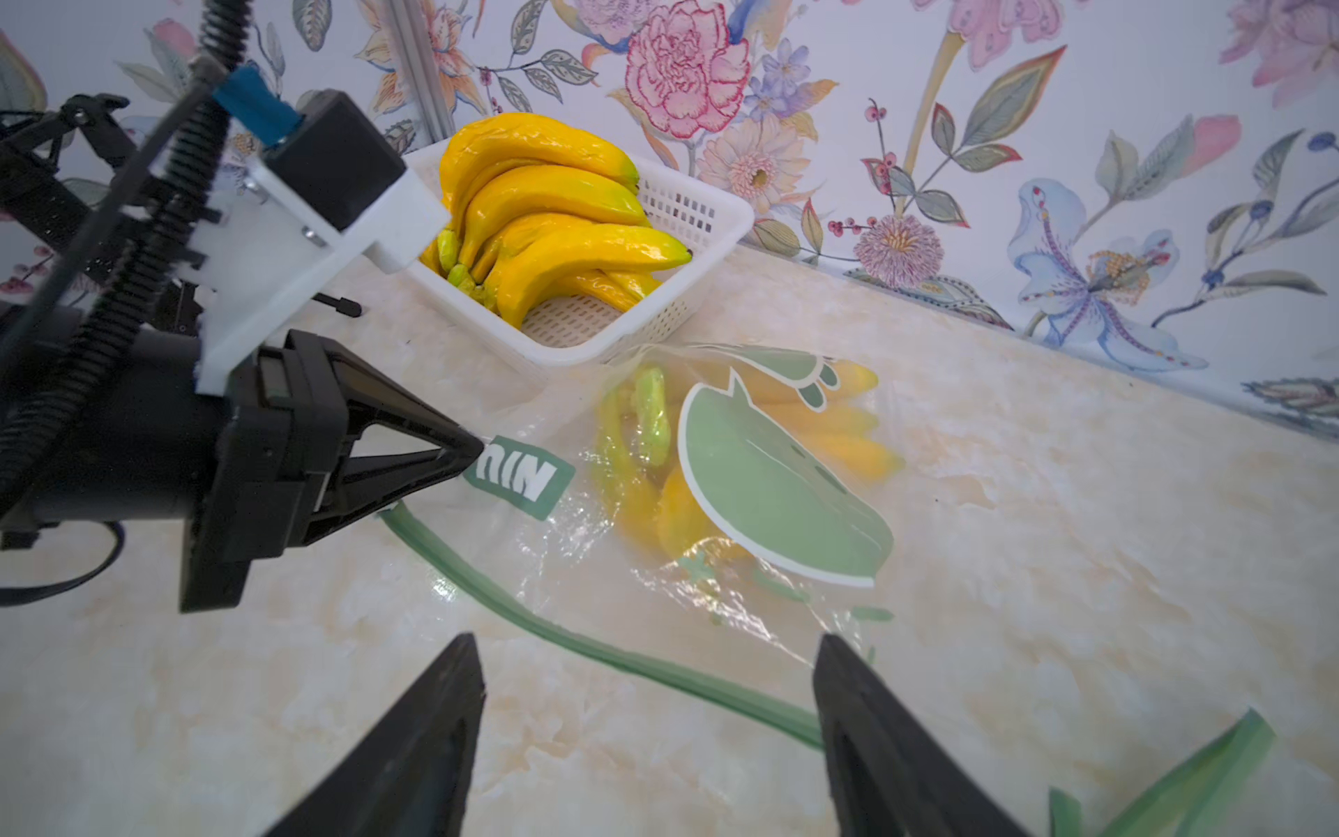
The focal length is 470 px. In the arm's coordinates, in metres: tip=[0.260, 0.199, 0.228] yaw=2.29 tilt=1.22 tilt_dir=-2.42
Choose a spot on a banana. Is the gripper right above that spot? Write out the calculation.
Banana: pixel (527, 190)
Where the gripper would land: (657, 799)
Offset right in the picture ~ -0.123 m
Offset up in the picture ~ 0.411 m
Picture right, in the arm's axes = (cos(yaw), sin(yaw)) = (cos(2.29), sin(2.29)) = (-0.659, 0.752)
Picture up, in the arm's axes = (-sin(yaw), cos(yaw)) = (-0.752, -0.659)
Move = offset right * picture right + offset up * picture up = -0.123 * (-0.659, 0.752) + 0.411 * (-0.752, -0.659) = (-0.228, -0.363) m
New position = tip + move = (0.260, 0.199) + (-0.228, -0.363) = (0.032, -0.164) m
Distance to move = sqrt((-0.228)**2 + (-0.363)**2) = 0.429 m
Lined up (within 0.02 m)? 0.429 >= 0.02, so no
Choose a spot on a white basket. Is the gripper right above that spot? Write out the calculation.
White basket: pixel (574, 329)
Where the gripper would land: (657, 799)
Offset right in the picture ~ -0.084 m
Offset up in the picture ~ 0.345 m
Picture right, in the arm's axes = (cos(yaw), sin(yaw)) = (cos(2.29), sin(2.29)) = (-0.659, 0.752)
Picture up, in the arm's axes = (-sin(yaw), cos(yaw)) = (-0.752, -0.659)
Move = offset right * picture right + offset up * picture up = -0.084 * (-0.659, 0.752) + 0.345 * (-0.752, -0.659) = (-0.204, -0.291) m
New position = tip + move = (0.260, 0.199) + (-0.204, -0.291) = (0.056, -0.092) m
Distance to move = sqrt((-0.204)**2 + (-0.291)**2) = 0.355 m
Lined up (within 0.02 m)? 0.355 >= 0.02, so no
